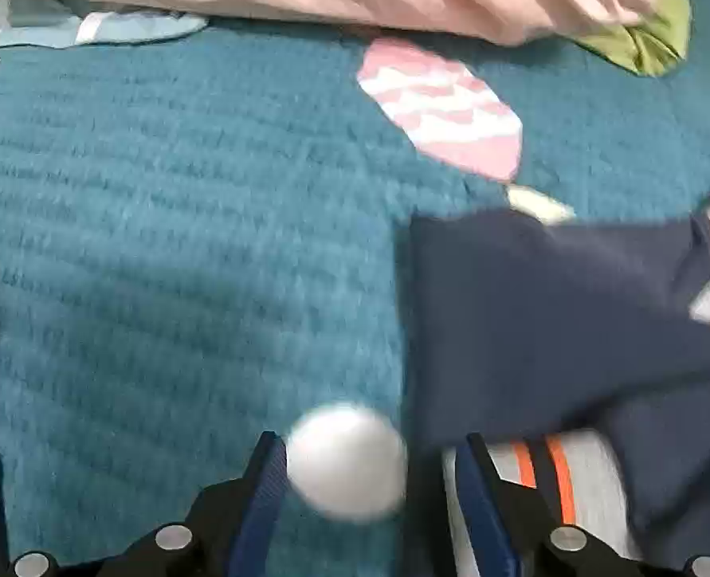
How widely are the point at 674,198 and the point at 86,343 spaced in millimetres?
282

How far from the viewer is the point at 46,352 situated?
0.17 m

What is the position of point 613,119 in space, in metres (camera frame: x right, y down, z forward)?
(0.142, -0.097, 0.234)

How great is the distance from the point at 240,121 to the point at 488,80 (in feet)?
0.42

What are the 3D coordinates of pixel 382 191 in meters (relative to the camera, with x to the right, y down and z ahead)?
(0.012, -0.041, 0.202)

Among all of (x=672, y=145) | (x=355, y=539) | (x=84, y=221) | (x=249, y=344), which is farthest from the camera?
(x=672, y=145)

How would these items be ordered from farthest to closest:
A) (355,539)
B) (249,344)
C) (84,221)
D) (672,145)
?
(672,145)
(84,221)
(249,344)
(355,539)

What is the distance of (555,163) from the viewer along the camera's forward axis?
0.21 m

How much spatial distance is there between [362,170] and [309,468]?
0.404ft

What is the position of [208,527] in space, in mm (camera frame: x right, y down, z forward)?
(-27, 43, 78)

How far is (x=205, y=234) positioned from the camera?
7.53 inches

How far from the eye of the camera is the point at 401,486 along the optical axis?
5.99 inches

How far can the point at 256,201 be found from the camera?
199mm

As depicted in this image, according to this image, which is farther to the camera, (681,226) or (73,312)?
(681,226)

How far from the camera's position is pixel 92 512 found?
142mm

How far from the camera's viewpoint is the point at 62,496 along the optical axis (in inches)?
5.64

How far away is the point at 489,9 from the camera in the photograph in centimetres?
19.8

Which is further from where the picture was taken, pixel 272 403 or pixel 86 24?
pixel 86 24

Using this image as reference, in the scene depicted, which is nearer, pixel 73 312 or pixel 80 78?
pixel 73 312

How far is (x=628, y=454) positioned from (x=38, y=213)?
0.27m

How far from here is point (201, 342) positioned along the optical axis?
17.2 cm

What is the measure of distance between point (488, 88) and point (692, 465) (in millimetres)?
201

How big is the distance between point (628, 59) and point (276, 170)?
0.774 feet
